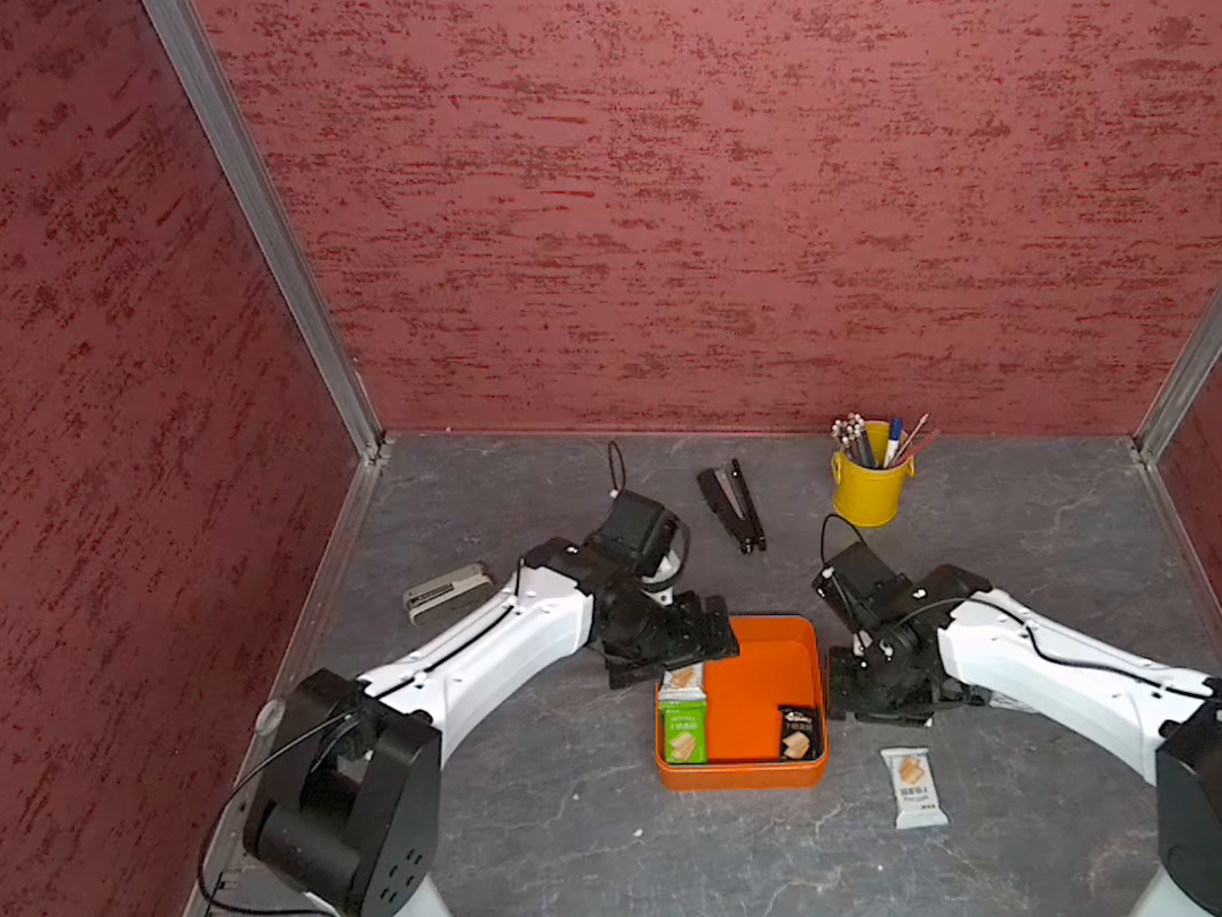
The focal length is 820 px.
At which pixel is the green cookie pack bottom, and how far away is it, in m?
(685, 721), 0.912 m
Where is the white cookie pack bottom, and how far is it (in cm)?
(919, 803), 87.6 cm
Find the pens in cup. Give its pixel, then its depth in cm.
(886, 441), 109.6 cm
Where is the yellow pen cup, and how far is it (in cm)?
(867, 496), 111.3 cm
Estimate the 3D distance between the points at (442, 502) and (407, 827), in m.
0.75
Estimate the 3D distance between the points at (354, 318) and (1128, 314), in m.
1.05
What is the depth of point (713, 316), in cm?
110.5
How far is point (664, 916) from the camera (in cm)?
81.7
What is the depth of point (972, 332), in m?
1.12
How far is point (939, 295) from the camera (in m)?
1.08
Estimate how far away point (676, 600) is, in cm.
81.0
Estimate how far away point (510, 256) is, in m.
1.03
